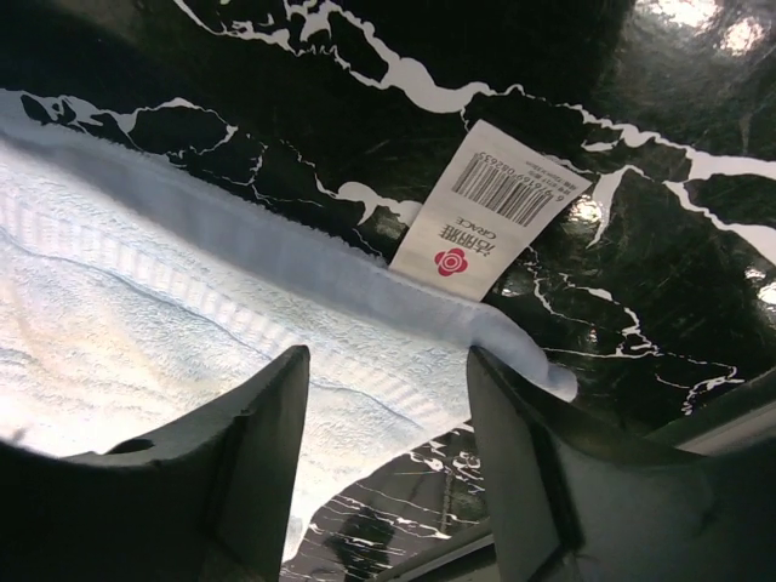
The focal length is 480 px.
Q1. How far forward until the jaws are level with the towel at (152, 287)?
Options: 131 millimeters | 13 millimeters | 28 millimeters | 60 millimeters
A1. 28 millimeters

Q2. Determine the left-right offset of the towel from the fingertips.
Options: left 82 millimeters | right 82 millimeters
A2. left 82 millimeters

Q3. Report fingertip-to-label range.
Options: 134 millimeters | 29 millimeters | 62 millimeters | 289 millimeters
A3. 62 millimeters

